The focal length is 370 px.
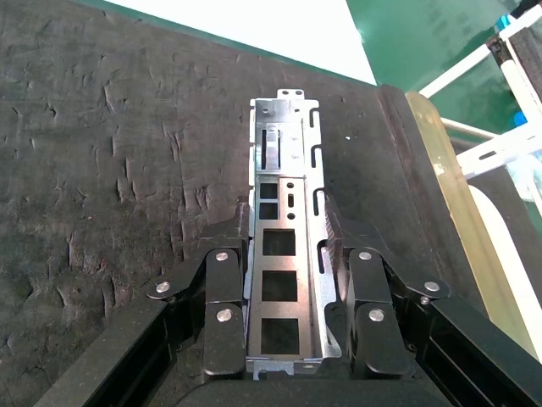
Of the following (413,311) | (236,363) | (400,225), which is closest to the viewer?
(236,363)

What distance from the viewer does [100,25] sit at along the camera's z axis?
167 mm

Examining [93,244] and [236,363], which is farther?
[93,244]

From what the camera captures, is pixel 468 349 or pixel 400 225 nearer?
pixel 468 349

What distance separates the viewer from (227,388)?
0.228 ft

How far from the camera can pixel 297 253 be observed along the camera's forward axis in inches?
6.06

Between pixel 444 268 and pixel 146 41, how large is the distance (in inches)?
8.18

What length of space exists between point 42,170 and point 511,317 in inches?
10.37

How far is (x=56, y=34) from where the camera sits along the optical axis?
0.503ft

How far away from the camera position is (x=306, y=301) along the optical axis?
14.2 centimetres

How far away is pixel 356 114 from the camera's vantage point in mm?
245

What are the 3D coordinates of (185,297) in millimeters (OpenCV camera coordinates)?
(-25, 27, 106)

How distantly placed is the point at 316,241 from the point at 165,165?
0.239 feet

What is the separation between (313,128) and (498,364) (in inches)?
4.99

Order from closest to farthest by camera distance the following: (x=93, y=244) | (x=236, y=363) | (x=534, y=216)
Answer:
1. (x=236, y=363)
2. (x=93, y=244)
3. (x=534, y=216)

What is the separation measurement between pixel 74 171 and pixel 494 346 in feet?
0.477

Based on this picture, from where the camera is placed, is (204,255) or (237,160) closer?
(204,255)

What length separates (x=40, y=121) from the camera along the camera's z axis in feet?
0.455

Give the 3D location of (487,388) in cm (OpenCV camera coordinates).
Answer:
(5.0, 4.3, 8.5)

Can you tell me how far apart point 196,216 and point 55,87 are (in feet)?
0.251

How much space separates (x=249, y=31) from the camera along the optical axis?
0.406 meters

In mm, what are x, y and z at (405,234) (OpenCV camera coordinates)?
(80, 19, 222)

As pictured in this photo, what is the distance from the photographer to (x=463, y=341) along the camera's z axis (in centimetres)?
8.9
